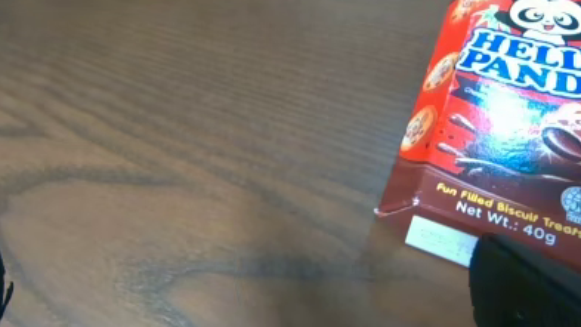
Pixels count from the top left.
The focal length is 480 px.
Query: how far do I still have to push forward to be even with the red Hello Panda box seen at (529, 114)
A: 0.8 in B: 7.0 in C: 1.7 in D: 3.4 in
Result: D: 3.4 in
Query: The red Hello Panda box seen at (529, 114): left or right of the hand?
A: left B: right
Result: B: right
